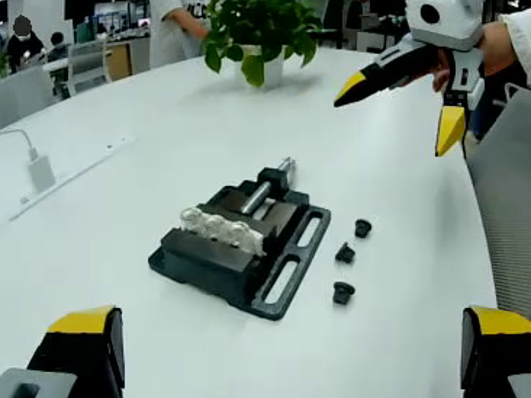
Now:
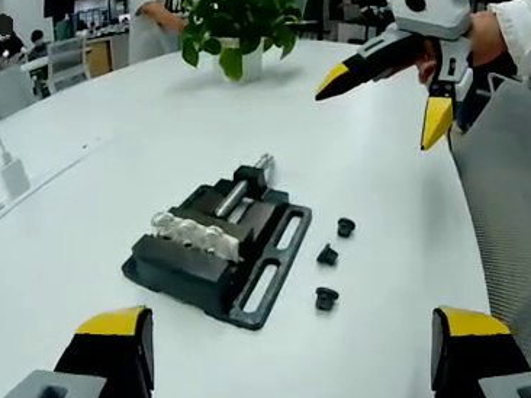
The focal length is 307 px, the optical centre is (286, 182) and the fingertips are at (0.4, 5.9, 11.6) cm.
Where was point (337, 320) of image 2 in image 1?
[354, 313]
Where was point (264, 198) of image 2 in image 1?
[286, 199]
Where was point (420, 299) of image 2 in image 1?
[431, 297]
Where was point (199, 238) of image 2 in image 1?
[226, 233]
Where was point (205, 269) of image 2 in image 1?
[230, 261]
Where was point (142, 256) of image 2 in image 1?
[171, 248]
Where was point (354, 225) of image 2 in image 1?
[371, 226]
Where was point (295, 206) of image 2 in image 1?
[315, 208]
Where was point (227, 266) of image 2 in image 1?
[251, 260]
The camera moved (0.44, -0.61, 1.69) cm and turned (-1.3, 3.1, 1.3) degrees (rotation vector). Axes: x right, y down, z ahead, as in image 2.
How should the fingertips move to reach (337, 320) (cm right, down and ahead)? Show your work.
In image 1: (354, 313)
Lens distortion: noticeable, but triangulation still works here
With the camera's turn undone = (354, 313) rotated by (1.3, -3.1, -1.3) degrees = (339, 302)
Disparity in y = 302 - 320 = -18 px
Pixels from centre = 302 - 182 = 120 px
Depth = (focal length * move down - pixels from centre * move ahead) / disparity = (307 * (-0.61) - 120 * 1.69) / (-18) = (-187.27 - 202.8) / (-18) = -390.07 / (-18) = 21.7 cm
Right of the camera ~ 4.0 cm
Down from the camera ~ 10.6 cm
Offset = (right, down, depth) - fingertips = (4.0, 10.6, 21.7) - (0.4, 5.9, 11.6) = (3.6, 4.7, 10.1) cm
Between the fingers? no
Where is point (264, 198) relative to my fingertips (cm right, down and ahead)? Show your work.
In image 1: (286, 199)
Lens distortion: small
With the camera's turn undone = (286, 199) rotated by (1.3, -3.1, -1.3) degrees = (270, 192)
Disparity in x = 270 - 264 = 6 px, too small to triangulate
Estimated depth ~ 30.9 cm
Right of the camera = (x - centre x) * depth / focal length = (264 - 286) * 30.9 / 307 = -2.2 cm
Down from the camera = (y - centre y) * depth / focal length = (198 - 182) * 30.9 / 307 = 1.6 cm
Offset = (right, down, depth) - fingertips = (-2.2, 1.6, 30.9) - (0.4, 5.9, 11.6) = (-2.6, -4.3, 19.3) cm
Between the fingers? no
